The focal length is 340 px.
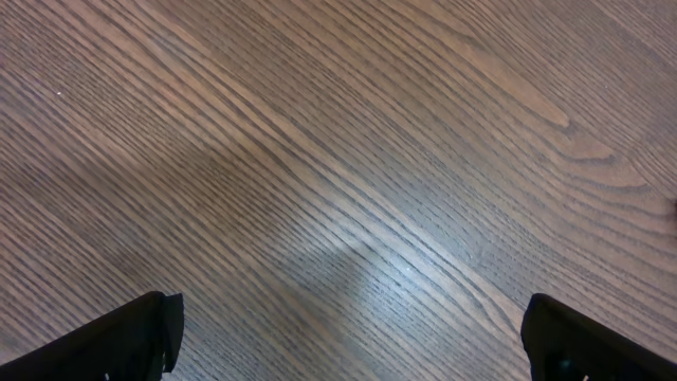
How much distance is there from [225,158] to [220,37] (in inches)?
2.78

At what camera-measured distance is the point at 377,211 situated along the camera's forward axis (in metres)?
0.192

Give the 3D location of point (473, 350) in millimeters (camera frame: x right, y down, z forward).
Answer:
(74, 88, 189)

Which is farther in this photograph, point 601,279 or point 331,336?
point 601,279

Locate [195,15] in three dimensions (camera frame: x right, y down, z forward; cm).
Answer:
(-8.2, -10.0, 19.3)

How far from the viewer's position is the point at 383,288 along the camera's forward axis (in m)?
0.186

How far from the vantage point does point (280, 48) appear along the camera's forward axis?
7.82 inches

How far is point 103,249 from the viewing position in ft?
0.541

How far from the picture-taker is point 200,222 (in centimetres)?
17.5

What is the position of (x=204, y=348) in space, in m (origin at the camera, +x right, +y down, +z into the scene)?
(-0.066, 0.076, 0.166)

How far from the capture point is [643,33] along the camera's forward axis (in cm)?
24.9

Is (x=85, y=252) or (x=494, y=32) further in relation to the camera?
(x=494, y=32)

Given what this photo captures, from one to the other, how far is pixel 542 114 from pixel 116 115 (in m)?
0.251

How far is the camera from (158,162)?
0.176 metres

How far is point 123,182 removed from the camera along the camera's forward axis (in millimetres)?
171

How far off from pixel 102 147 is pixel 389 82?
0.160 meters

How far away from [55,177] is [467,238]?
218 mm

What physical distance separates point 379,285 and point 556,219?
12.1 centimetres

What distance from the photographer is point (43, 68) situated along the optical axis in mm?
174

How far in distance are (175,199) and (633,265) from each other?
277 millimetres
